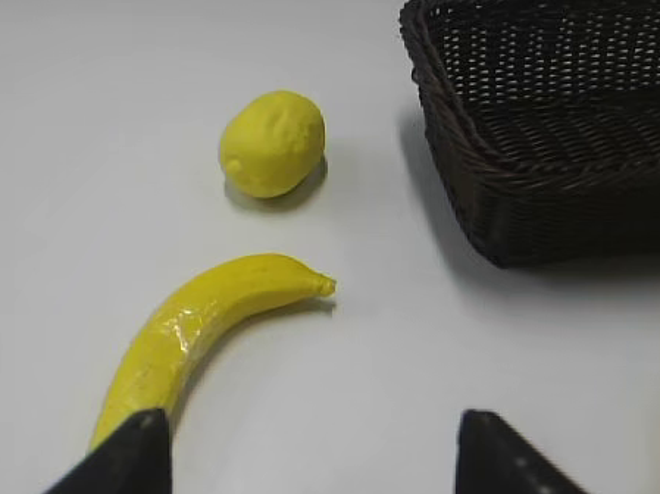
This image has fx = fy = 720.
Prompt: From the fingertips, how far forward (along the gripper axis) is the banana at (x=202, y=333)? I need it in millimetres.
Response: Around 249 mm to go.

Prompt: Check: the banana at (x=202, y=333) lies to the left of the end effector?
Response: Yes.

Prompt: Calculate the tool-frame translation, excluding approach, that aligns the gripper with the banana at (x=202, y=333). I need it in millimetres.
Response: Move 57 mm left and 94 mm down.

